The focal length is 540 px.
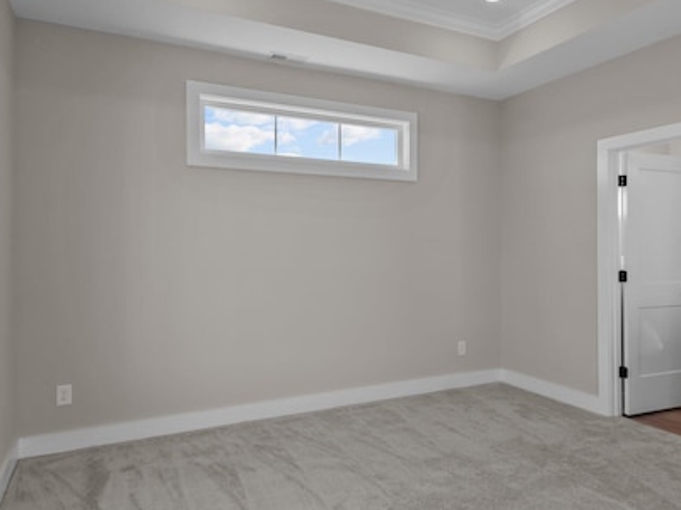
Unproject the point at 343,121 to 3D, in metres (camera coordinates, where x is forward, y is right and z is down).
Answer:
(4.32, 0.03, -1.07)

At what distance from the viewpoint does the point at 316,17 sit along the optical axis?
3.45 meters

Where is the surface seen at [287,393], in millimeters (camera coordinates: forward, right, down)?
(4035, -395, 1036)

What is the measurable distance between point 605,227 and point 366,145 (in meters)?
1.95

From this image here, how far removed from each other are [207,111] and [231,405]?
2.10 m

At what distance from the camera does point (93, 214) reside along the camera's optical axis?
11.2 ft

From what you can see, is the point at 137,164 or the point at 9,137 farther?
the point at 137,164

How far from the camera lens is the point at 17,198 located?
3226mm

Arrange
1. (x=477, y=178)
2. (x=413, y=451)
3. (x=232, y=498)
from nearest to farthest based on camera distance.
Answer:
(x=232, y=498), (x=413, y=451), (x=477, y=178)

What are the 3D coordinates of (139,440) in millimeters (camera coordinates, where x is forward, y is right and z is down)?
(3486, -1299, 1200)

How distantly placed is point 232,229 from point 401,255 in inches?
57.8

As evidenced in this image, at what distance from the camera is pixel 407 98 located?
4.53 metres

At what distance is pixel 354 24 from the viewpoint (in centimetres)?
358

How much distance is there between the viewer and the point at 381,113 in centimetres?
439

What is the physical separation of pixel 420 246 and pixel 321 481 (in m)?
2.29

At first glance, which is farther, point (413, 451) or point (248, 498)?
point (413, 451)

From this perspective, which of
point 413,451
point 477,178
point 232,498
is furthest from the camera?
point 477,178

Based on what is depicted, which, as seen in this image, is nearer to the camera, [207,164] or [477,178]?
[207,164]

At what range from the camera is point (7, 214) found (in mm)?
2955

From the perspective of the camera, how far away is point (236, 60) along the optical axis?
3851 mm

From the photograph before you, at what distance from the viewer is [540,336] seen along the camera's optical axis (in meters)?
4.60

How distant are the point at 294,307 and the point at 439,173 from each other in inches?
69.8

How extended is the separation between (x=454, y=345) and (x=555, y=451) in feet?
5.12
